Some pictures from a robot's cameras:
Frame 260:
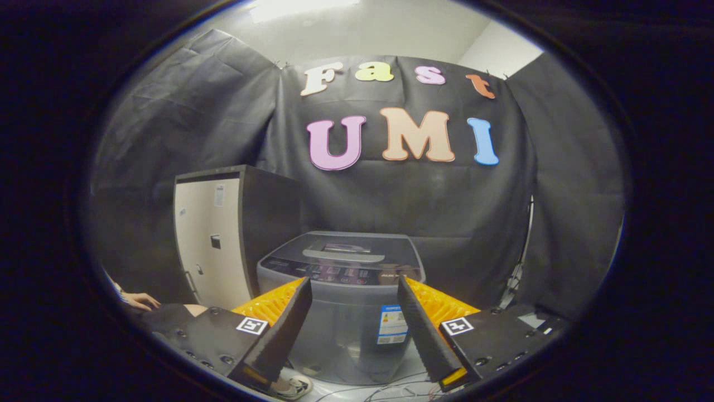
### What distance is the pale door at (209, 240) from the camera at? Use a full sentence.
The pale door at (209, 240) has a depth from the camera of 14.0 in.

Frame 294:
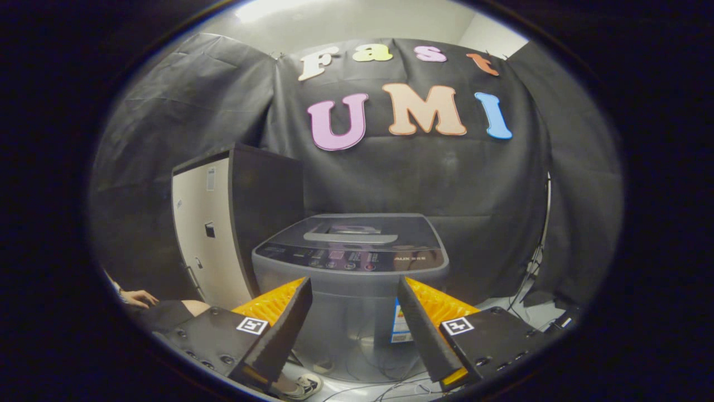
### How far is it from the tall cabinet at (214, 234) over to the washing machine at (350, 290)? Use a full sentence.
The tall cabinet at (214, 234) and the washing machine at (350, 290) sit about 13.4 in from each other.

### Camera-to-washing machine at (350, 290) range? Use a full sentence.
The range from the camera to the washing machine at (350, 290) is 9.7 in.

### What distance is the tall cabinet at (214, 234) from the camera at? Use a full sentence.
The scene depth at the tall cabinet at (214, 234) is 12.6 in.

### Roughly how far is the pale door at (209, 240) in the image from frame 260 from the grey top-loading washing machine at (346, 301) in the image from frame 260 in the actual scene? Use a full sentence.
The real-world distance between the pale door at (209, 240) in the image from frame 260 and the grey top-loading washing machine at (346, 301) in the image from frame 260 is approximately 15.6 in.

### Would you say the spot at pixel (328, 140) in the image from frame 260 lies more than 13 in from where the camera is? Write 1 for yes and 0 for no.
1

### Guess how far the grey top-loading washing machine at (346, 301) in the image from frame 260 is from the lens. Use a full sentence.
The grey top-loading washing machine at (346, 301) in the image from frame 260 has a depth from the camera of 11.6 in.

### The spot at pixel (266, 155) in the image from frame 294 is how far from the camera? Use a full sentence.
The spot at pixel (266, 155) in the image from frame 294 appears at a camera distance of 14.9 in.

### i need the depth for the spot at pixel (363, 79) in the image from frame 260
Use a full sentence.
Measured from the camera, the spot at pixel (363, 79) in the image from frame 260 is 30.0 in away.

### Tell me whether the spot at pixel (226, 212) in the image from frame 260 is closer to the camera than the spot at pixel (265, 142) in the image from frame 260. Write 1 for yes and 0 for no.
1

